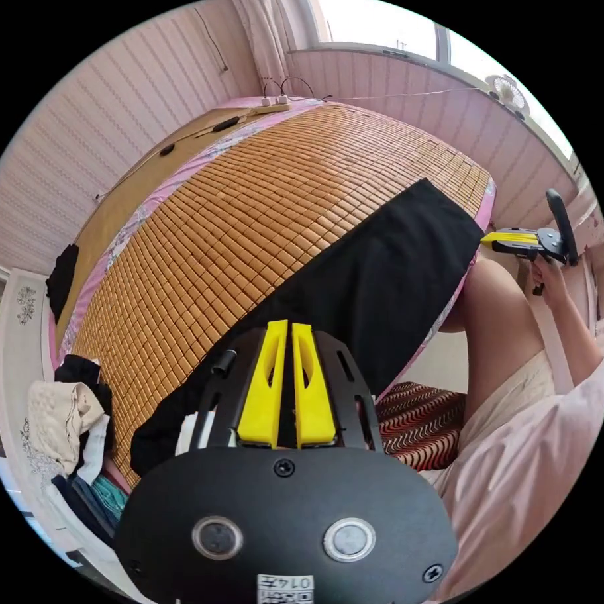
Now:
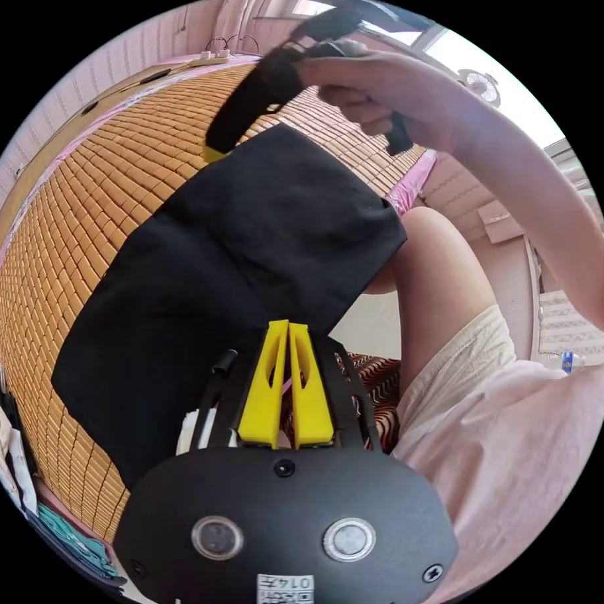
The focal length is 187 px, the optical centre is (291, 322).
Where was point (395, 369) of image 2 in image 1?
[460, 400]
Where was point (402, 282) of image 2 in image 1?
[468, 325]
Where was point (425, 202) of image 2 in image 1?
[494, 227]
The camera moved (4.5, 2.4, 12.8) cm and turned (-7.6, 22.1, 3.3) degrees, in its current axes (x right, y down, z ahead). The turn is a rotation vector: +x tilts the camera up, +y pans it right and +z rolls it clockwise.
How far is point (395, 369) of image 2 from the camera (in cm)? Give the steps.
In image 1: (460, 400)
Lens distortion: too large to triangulate
Depth by eye ≈ 41.5 cm
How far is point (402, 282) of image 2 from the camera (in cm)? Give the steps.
In image 1: (468, 325)
Lens distortion: too large to triangulate
Depth by eye ≈ 33.9 cm
